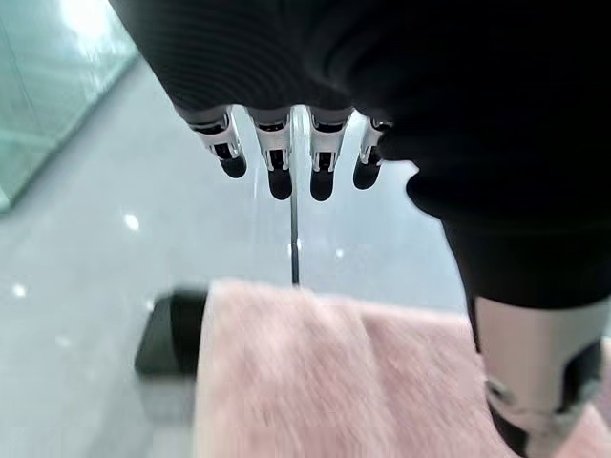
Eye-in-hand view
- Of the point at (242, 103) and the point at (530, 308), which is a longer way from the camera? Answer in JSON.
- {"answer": "point at (242, 103)"}
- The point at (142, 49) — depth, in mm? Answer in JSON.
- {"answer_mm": 77}
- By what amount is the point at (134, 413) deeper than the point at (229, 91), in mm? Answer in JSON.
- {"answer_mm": 95}
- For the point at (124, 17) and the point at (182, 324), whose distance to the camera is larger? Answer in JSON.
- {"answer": "point at (182, 324)"}
